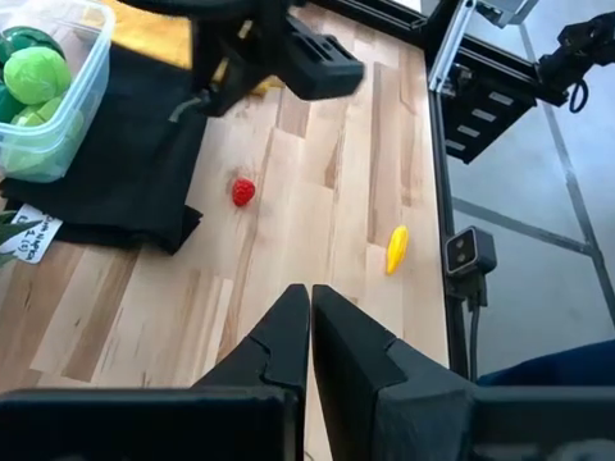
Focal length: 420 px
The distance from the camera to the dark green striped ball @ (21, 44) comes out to 345 millimetres.
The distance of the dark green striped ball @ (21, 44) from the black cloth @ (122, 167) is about 133 millimetres.
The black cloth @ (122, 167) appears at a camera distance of 382 millimetres.
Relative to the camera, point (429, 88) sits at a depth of 673 millimetres.
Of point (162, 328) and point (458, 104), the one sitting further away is point (458, 104).
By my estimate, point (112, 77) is 435 millimetres from the camera.
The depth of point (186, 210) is 388 millimetres.
